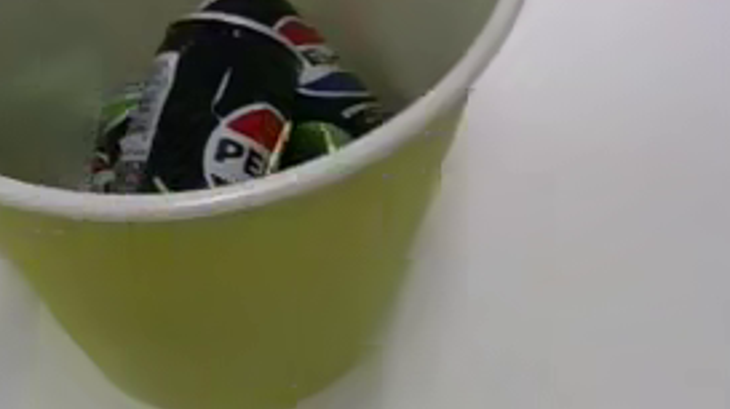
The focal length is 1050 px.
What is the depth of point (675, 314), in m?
0.477
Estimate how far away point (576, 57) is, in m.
0.550
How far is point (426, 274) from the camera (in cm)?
48.6
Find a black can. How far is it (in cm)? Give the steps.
Position in the image: (207, 105)
Opposite edges: (140, 102), (288, 123)
Size in pixels = √((288 - 140)² + (123 - 102)²) = 149 px
Real size ≈ 5.1 cm
Depth = focal length × real size / size in pixels = 1050 × 5.1 / 149 = 35.9 cm
